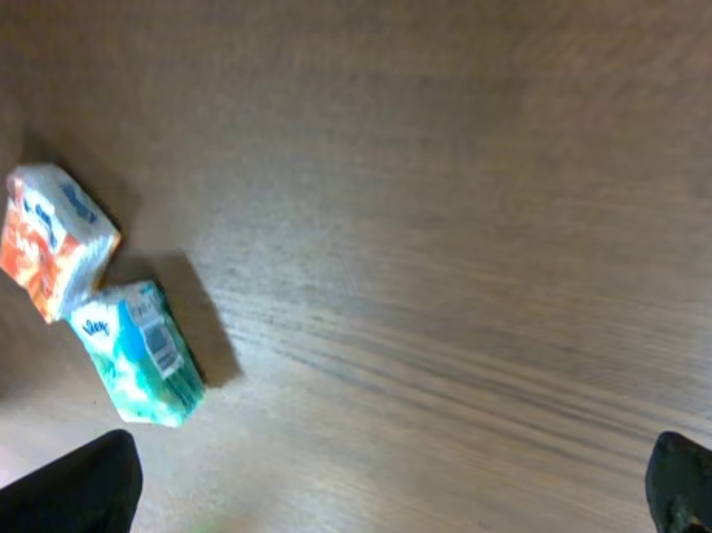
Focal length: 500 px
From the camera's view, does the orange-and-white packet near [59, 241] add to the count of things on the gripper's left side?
yes
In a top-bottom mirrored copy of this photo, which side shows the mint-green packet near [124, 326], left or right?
left
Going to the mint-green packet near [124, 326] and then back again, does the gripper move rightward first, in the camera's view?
no
